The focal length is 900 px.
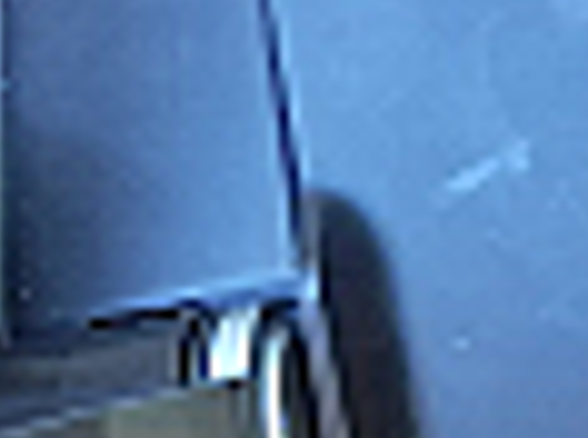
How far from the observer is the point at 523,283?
0.396m

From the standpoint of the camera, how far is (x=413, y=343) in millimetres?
398

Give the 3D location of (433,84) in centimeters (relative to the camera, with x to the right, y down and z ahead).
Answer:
(6.3, -6.1, 42.3)

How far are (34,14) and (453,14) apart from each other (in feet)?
0.818

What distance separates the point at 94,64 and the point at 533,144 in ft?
0.812

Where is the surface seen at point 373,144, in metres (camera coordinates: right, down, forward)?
(0.036, -0.034, 0.423)

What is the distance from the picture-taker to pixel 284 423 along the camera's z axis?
0.334 metres

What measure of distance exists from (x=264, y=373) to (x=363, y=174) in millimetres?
124

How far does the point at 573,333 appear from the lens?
1.273 feet

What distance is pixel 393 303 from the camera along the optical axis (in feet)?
1.323

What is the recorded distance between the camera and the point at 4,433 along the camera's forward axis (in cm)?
21.4

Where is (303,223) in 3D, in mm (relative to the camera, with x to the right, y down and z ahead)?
(4, 3, 422)

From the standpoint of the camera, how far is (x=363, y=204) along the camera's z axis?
16.44 inches

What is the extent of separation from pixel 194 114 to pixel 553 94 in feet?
0.601

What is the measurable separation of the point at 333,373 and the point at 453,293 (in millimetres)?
68

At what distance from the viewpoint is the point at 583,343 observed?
0.386 m

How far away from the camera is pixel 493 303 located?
39.6 centimetres
